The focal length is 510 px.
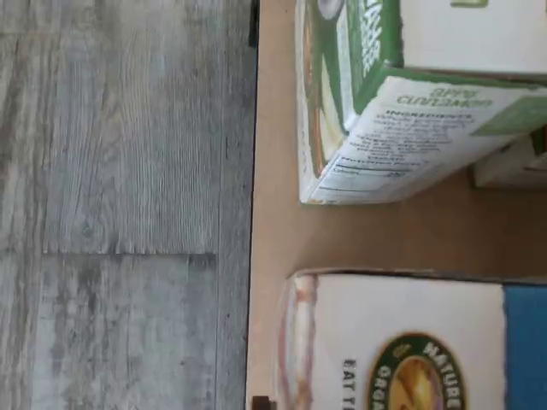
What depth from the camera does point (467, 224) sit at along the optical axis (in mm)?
324

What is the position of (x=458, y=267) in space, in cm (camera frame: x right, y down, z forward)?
(11.0, 3.3, 31.9)

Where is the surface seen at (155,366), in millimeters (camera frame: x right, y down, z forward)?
(-93, 112, 381)

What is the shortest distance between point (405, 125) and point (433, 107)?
0.058 feet

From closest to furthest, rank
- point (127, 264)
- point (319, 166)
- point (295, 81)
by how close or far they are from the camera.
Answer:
point (319, 166) → point (295, 81) → point (127, 264)

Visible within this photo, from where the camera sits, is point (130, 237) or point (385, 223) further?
point (130, 237)

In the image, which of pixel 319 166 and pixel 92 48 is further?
pixel 92 48

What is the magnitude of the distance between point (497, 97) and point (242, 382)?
30.1cm

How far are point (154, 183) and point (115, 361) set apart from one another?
0.136 m

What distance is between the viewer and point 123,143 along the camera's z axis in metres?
0.407

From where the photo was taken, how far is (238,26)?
1.393ft

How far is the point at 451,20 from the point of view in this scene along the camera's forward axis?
4.99 inches

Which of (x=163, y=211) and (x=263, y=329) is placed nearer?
(x=263, y=329)

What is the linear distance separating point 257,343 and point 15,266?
205 millimetres

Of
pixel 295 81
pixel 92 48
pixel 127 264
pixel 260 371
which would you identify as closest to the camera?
pixel 260 371

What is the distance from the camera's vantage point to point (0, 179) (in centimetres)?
40.1

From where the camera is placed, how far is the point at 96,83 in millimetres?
414

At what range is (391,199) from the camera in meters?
0.303

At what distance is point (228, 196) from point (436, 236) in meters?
0.162

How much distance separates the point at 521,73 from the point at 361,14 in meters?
0.044

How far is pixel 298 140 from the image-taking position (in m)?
0.306

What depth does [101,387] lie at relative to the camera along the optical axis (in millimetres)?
378

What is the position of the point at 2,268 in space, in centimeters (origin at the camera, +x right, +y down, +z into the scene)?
(-20.9, 4.1, 39.0)
